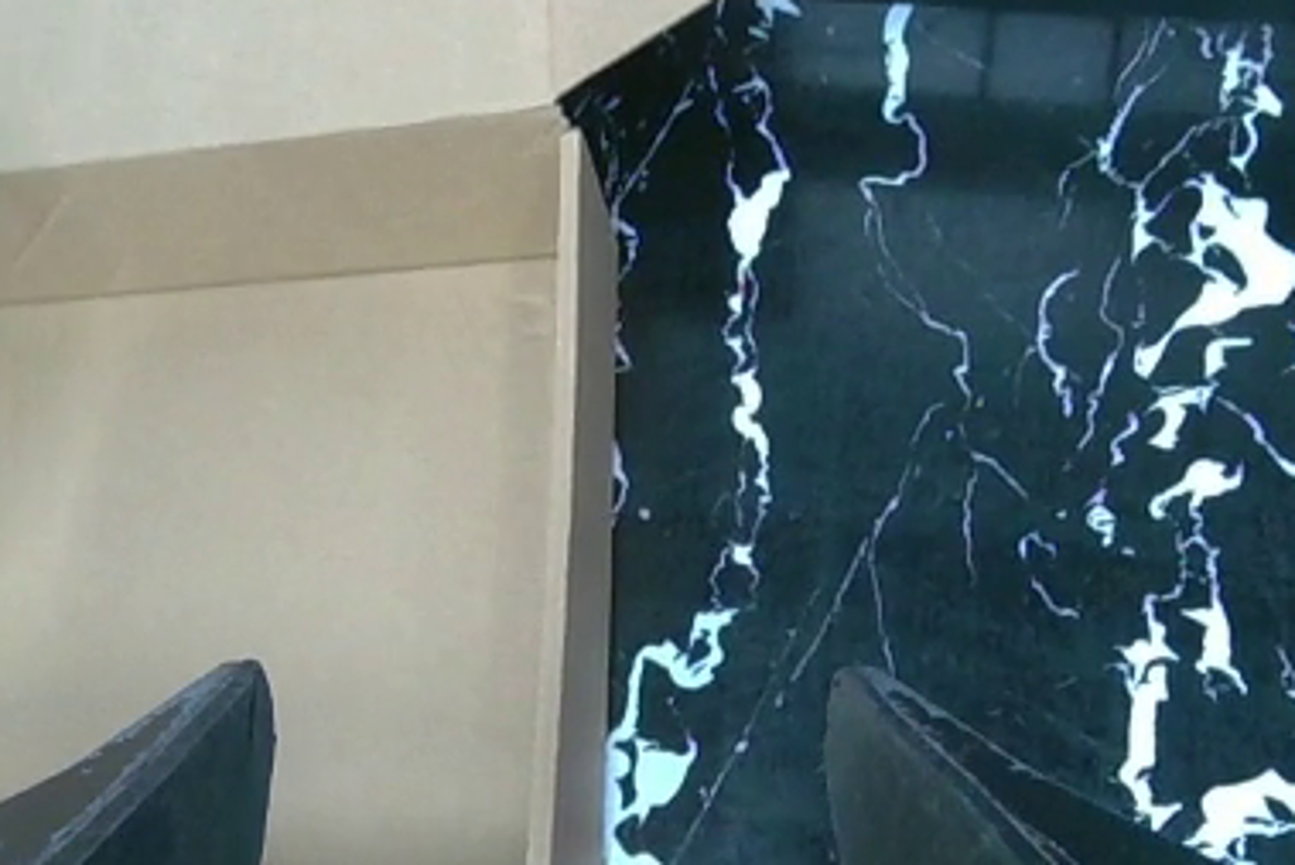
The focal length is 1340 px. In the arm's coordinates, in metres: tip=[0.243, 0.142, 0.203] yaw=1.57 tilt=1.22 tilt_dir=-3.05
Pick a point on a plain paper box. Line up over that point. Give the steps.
Plain paper box: at (186, 5)
Spot straight below the gripper: (754, 859)
Offset right in the image ≈ -0.128 m
Offset up in the image ≈ 0.215 m
Image right, in the arm's axes = (cos(yaw), sin(yaw)) = (cos(1.57), sin(1.57)) = (0.001, 1.000)
Image up, in the arm's axes = (-sin(yaw), cos(yaw)) = (-1.000, 0.001)
Move = offset right × image right + offset up × image up = -0.128 × (0.001, 1.000) + 0.215 × (-1.000, 0.001) = (-0.215, -0.128) m
Target = tip + move = (0.243, 0.142) + (-0.215, -0.128) = (0.028, 0.014) m
Distance to move = √((-0.215)² + (-0.128)²) = 0.250 m
Lined up already (within 0.02 m)? 0.250 ≥ 0.02, so no
